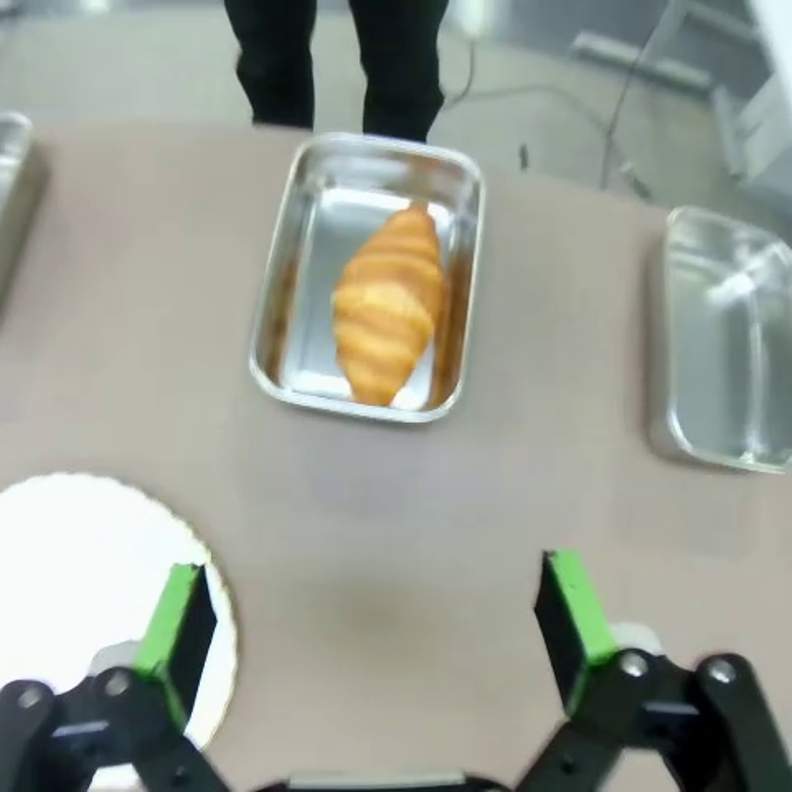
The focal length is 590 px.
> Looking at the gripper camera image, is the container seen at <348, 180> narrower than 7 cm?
No
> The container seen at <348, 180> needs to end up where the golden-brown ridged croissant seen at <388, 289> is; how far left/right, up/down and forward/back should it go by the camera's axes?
Right 2.4 cm, down 9.0 cm, back 4.6 cm
